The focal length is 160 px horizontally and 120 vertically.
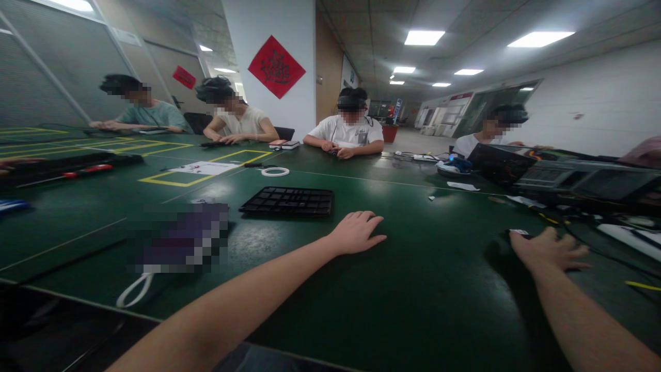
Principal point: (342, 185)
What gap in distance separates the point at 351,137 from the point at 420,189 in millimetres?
828

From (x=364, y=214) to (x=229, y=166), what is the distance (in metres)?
0.73

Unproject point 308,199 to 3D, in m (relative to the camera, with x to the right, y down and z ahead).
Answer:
(-0.102, 0.056, 0.488)

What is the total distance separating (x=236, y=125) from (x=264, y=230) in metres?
1.45

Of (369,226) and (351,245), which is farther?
(369,226)

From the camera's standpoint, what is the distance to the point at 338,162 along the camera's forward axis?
968 mm

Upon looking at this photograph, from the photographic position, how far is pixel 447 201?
1.905 ft

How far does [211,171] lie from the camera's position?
679 millimetres

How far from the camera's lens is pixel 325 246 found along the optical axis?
0.914 feet

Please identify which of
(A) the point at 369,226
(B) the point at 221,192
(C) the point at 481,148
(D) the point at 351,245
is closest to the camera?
(D) the point at 351,245

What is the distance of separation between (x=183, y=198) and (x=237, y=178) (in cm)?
21.2

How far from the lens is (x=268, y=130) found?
4.250ft

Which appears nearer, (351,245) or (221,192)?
(351,245)

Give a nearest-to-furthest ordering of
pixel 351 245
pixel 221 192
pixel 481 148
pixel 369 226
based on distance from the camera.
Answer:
pixel 351 245 → pixel 369 226 → pixel 221 192 → pixel 481 148

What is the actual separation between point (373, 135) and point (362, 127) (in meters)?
0.12

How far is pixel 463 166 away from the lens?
0.74 meters

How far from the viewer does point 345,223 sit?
0.35m

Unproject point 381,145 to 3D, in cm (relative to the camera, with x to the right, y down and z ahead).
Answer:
(27.7, -37.2, 112.7)

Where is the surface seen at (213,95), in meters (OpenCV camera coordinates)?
(-0.846, -0.784, 1.056)

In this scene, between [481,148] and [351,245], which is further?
[481,148]

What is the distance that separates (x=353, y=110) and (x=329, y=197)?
0.97 m

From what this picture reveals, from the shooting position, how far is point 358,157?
44.28 inches

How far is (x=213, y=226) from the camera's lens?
34.5 cm
